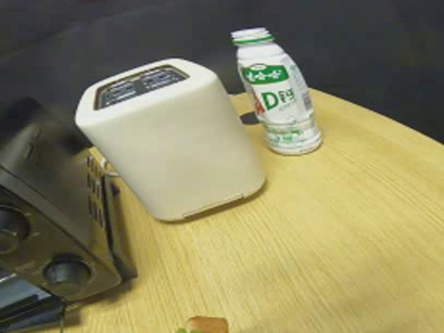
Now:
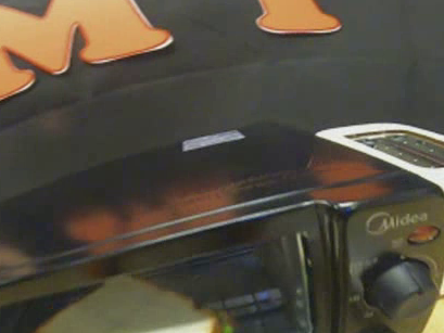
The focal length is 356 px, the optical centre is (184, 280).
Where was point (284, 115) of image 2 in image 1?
[105, 59]
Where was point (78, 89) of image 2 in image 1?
out of view
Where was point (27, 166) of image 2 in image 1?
out of view
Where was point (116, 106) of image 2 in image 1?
out of view
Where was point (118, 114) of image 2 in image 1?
out of view
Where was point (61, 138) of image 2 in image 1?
out of view
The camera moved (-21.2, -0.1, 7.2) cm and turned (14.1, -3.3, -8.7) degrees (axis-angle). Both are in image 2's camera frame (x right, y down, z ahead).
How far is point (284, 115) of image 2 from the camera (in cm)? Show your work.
Same point in image 1: (105, 59)
Lens distortion: too large to triangulate
Estimated depth ≈ 51.3 cm
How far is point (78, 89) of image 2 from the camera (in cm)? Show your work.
Same point in image 1: out of view, so can't triangulate
Estimated depth ≈ 46.6 cm
